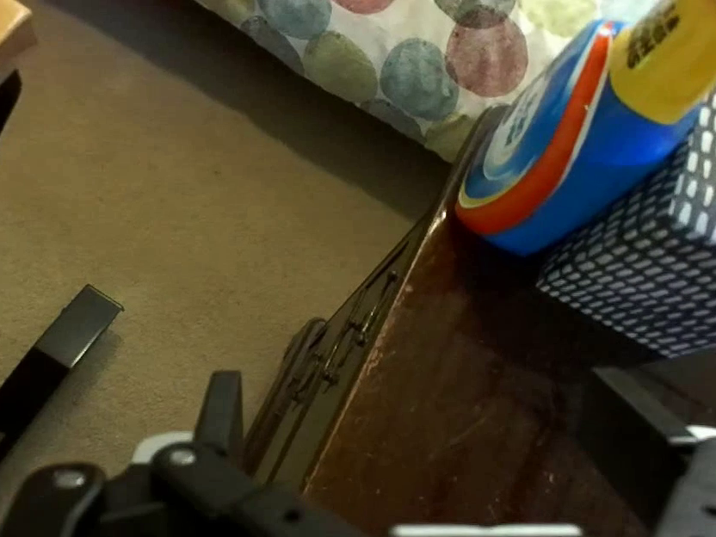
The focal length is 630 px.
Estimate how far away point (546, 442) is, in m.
0.40
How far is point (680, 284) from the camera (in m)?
0.35
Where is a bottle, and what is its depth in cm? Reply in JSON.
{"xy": [599, 119], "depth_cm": 31.0}
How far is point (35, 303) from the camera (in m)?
1.10
